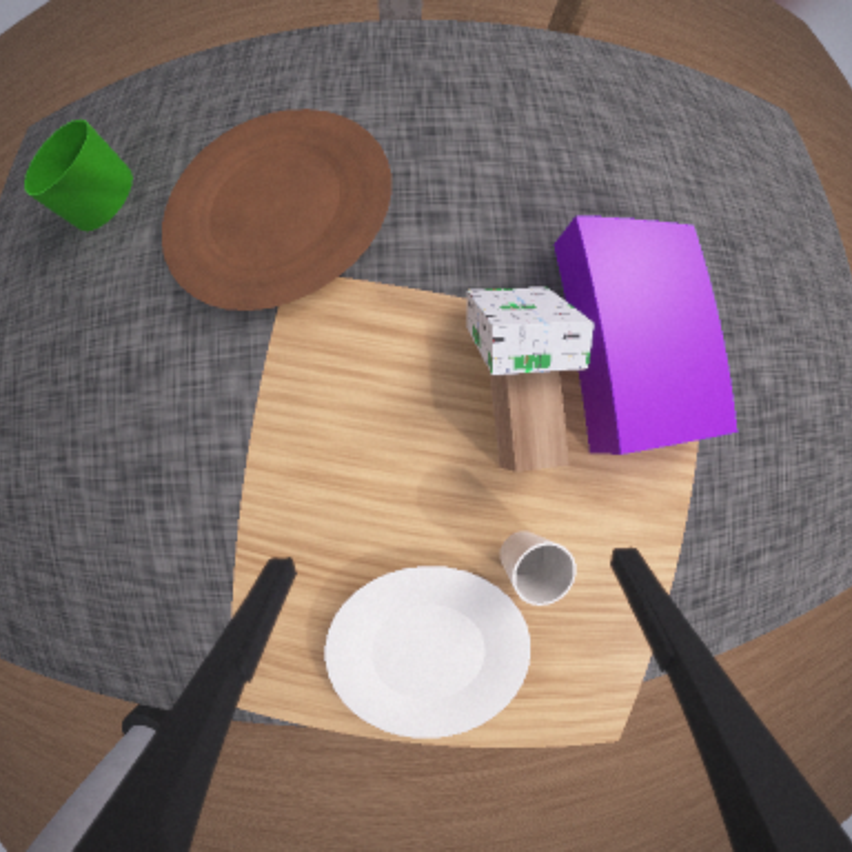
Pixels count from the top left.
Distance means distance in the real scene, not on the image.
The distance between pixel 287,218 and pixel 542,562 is 39 cm.
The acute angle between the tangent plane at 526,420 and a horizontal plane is 0°.
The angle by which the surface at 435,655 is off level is 0°.
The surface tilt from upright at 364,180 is 77°.
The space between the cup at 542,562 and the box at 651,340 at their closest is 8 cm.
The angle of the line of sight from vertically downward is 3°.
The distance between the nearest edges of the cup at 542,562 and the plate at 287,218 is 26 cm.
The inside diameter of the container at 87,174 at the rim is 9 cm.
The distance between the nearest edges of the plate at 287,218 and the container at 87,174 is 8 cm.
